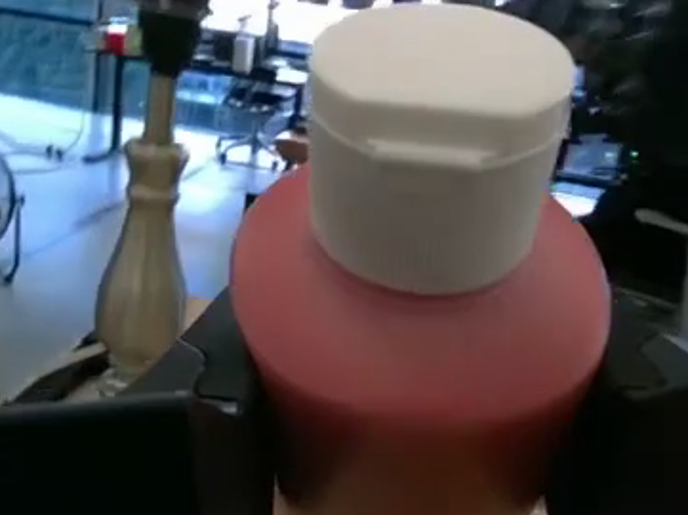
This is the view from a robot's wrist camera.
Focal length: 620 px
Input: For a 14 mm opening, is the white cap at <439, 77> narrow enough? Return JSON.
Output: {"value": false}
